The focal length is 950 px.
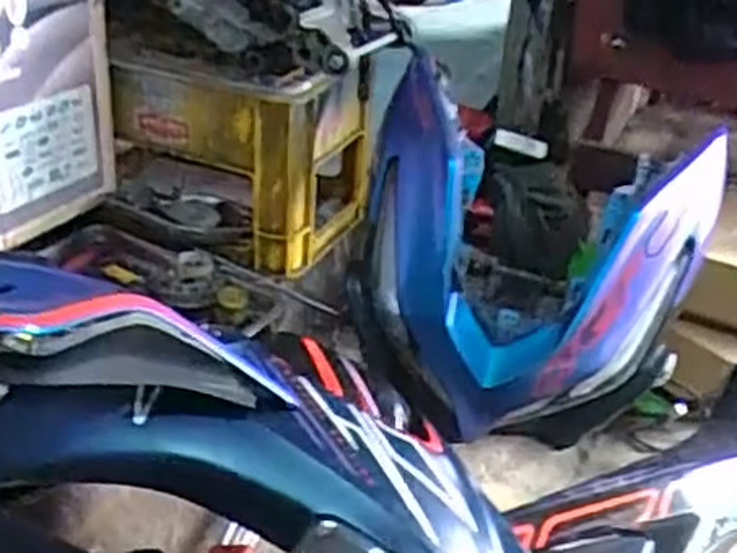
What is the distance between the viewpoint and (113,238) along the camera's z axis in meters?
1.300

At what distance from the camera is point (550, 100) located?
1743 millimetres

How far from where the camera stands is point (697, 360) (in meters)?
1.275

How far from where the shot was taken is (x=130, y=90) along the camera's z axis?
1222 mm

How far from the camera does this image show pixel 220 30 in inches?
47.95

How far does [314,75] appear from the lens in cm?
119.8

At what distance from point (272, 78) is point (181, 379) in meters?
0.474

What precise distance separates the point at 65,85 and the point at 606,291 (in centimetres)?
69.5

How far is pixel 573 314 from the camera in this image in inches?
45.24

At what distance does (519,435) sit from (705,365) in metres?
0.274

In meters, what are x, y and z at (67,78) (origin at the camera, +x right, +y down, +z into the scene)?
(-0.357, -0.235, 1.144)

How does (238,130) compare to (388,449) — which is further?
(238,130)

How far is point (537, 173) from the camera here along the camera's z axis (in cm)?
151.1

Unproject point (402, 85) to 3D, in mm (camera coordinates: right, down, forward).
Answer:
(51, -283, 1413)

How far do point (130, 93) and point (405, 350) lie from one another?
0.484 meters

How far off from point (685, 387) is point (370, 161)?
562 millimetres

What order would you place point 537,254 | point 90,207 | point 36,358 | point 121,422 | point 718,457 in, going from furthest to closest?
point 537,254 > point 90,207 > point 718,457 > point 121,422 > point 36,358

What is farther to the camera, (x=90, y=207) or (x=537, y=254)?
(x=537, y=254)

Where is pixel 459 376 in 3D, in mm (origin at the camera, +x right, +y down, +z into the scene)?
(116, 127, 1211)

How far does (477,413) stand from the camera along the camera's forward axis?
1.224 metres

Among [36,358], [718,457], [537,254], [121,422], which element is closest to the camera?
[36,358]

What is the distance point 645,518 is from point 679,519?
1.43 inches

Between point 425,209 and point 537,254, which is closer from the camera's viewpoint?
point 425,209
